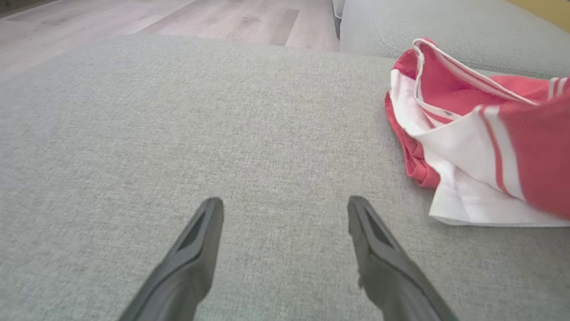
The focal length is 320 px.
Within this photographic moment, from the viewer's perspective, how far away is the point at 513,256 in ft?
0.535

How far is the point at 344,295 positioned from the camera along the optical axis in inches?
5.66

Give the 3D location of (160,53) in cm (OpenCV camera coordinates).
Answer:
(-14.0, -12.0, 35.9)

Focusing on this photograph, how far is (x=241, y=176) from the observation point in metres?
0.197

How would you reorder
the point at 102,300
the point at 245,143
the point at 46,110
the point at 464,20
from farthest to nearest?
1. the point at 464,20
2. the point at 46,110
3. the point at 245,143
4. the point at 102,300

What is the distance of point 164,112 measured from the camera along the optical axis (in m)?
0.250

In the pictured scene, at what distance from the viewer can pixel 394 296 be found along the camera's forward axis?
0.077 m

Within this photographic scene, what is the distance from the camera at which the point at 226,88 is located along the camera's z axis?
0.939 ft

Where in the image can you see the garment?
(547, 154)

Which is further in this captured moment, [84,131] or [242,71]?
[242,71]

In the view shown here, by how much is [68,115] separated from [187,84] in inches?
3.88

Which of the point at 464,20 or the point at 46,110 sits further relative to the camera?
the point at 464,20

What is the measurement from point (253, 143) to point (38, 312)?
0.148 m

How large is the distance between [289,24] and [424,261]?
194.5 centimetres

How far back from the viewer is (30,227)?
161 mm

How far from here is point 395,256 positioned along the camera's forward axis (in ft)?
0.269

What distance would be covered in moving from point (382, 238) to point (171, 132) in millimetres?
182

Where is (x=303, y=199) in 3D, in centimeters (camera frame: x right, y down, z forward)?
(1.1, 2.3, 18.5)
